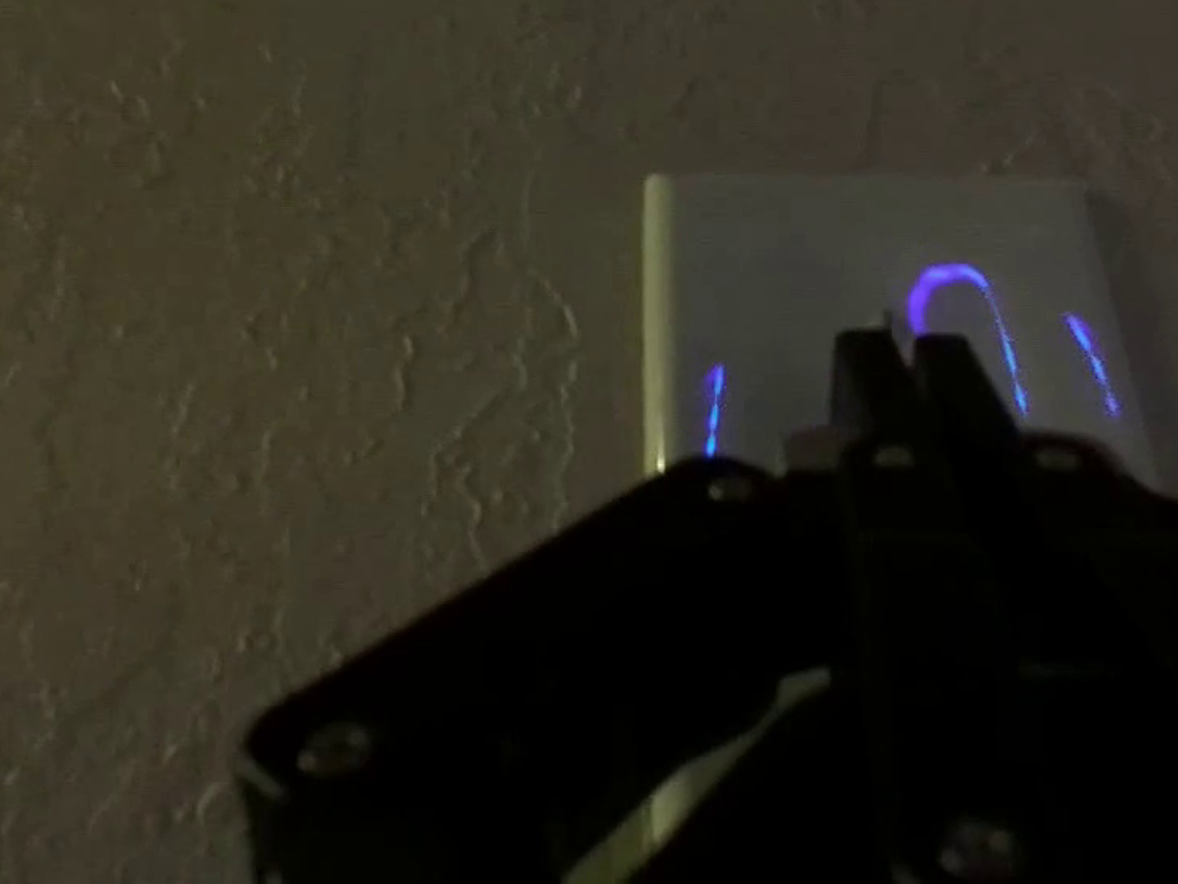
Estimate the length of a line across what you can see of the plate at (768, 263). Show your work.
Physical span ≈ 9.2 cm
Opposite edges: (641, 321), (1157, 330)
Span in the image = √((1157 − 641)² + (330 − 321)²) = 516 px
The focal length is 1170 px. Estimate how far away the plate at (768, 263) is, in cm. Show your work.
Depth = focal length × physical span ÷ span in the image = 1170 × 9.2 ÷ 516 = 20.9 cm
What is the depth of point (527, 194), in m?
0.214
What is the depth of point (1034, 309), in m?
0.206
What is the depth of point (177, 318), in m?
0.196
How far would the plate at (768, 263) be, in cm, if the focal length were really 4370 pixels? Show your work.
Depth = focal length × physical span ÷ span in the image = 4370 × 9.2 ÷ 516 = 77.9 cm
